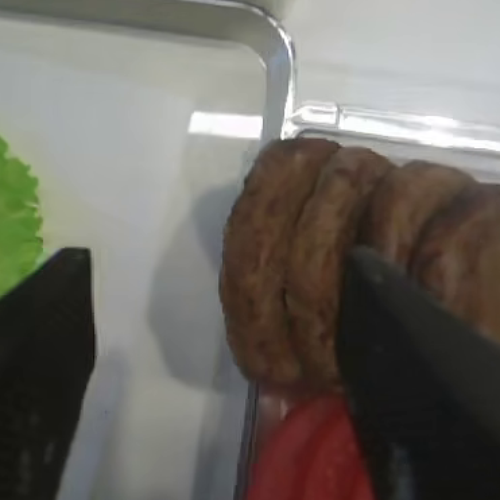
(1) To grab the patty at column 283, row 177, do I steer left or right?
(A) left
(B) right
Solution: (B)
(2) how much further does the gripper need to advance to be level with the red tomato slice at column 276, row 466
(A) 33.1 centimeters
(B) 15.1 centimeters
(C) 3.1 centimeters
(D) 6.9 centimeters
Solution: (D)
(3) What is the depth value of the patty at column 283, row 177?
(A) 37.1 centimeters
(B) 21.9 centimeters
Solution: (B)
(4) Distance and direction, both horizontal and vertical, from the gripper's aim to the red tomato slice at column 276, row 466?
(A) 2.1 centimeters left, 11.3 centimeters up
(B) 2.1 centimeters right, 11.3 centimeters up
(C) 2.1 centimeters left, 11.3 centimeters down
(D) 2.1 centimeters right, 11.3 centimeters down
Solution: (D)
